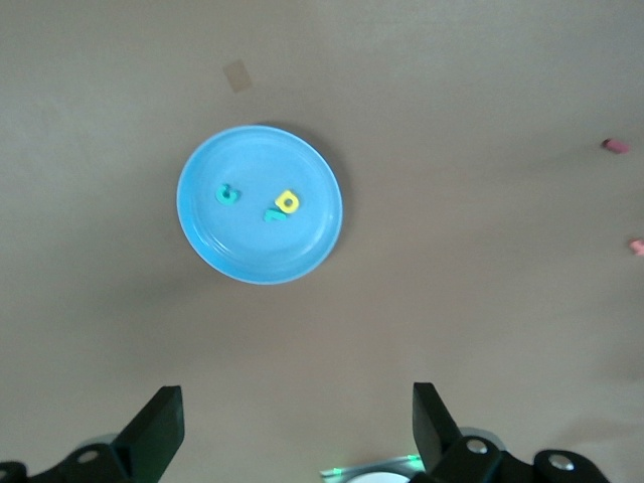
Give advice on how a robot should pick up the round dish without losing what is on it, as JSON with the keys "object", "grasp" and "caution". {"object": "blue plate", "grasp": "pinch the rim firmly", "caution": "keep it level and move slowly so the small pieces on it do not slide off"}
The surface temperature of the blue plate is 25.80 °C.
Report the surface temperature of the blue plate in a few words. 25.80 °C
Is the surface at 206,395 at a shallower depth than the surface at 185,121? No
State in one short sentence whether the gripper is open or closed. The gripper is open.
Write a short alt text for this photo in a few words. Blue plate holding small colorful pieces, seen from above
